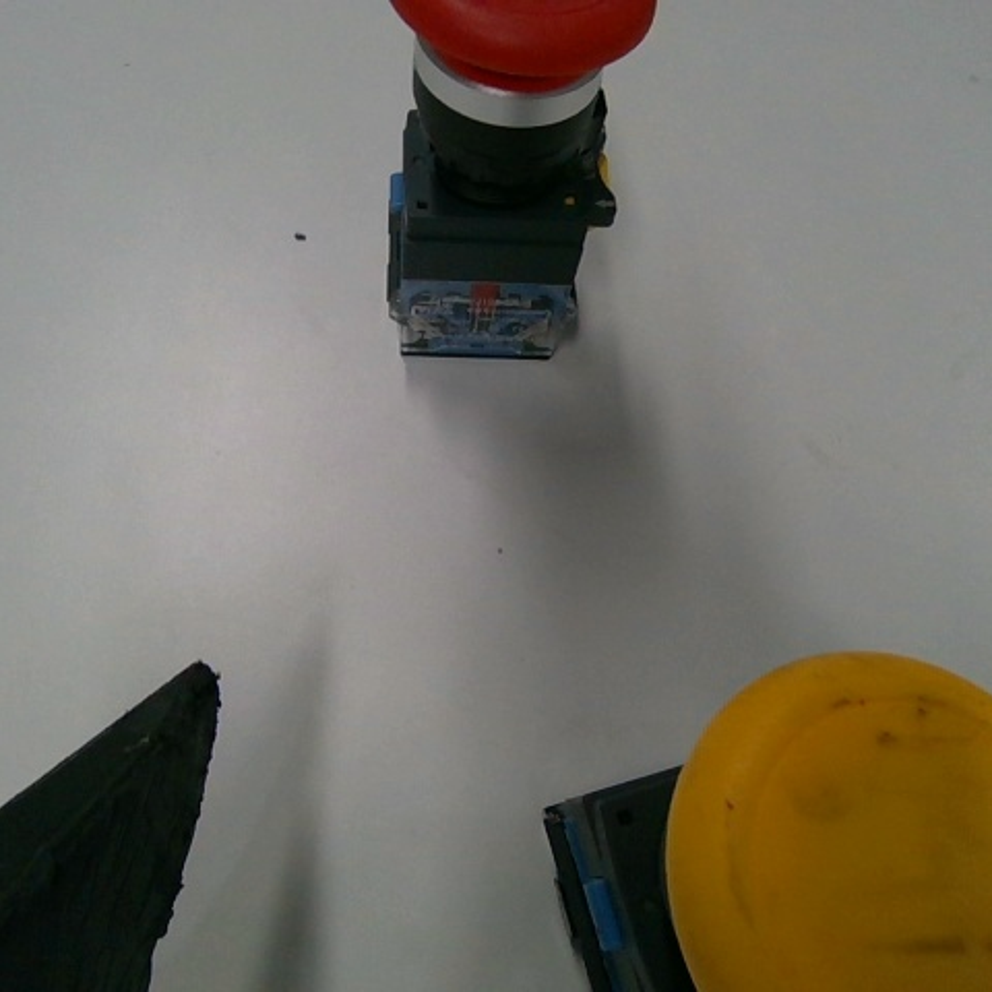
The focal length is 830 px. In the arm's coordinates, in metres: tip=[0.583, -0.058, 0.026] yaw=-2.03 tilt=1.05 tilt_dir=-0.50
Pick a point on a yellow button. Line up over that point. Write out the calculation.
Yellow button: at (895, 829)
Going straight down, the gripper lands at: (509, 768)
Gap right in the picture ≈ 0.022 m
Gap up in the picture ≈ -0.020 m
Picture right, in the arm's axes = (cos(yaw), sin(yaw)) = (cos(-2.03), sin(-2.03)) = (-0.443, -0.896)
Picture up, in the arm's axes = (-sin(yaw), cos(yaw)) = (0.896, -0.443)
Move = gap right × picture right + gap up × picture up = 0.022 × (-0.443, -0.896) + (-0.020) × (0.896, -0.443) = (-0.028, -0.011) m
New position = tip + move = (0.583, -0.058) + (-0.028, -0.011) = (0.555, -0.069) m
Length of the move = √((-0.028)² + (-0.011)²) = 0.030 m
Lined up to begin with (within 0.02 m)? 0.030 ≥ 0.02, so no
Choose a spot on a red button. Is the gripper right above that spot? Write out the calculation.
Red button: at (497, 174)
Going straight down, the gripper lands at: (509, 768)
Gap right in the picture ≈ -0.008 m
Gap up in the picture ≈ 0.077 m
Picture right, in the arm's axes = (cos(yaw), sin(yaw)) = (cos(-2.03), sin(-2.03)) = (-0.443, -0.896)
Picture up, in the arm's axes = (-sin(yaw), cos(yaw)) = (0.896, -0.443)
Move = gap right × picture right + gap up × picture up = -0.008 × (-0.443, -0.896) + 0.077 × (0.896, -0.443) = (0.073, -0.027) m
New position = tip + move = (0.583, -0.058) + (0.073, -0.027) = (0.656, -0.085) m
Length of the move = √(0.073² + (-0.027)²) = 0.078 m
Lined up (within 0.02 m)? 0.078 ≥ 0.02, so no
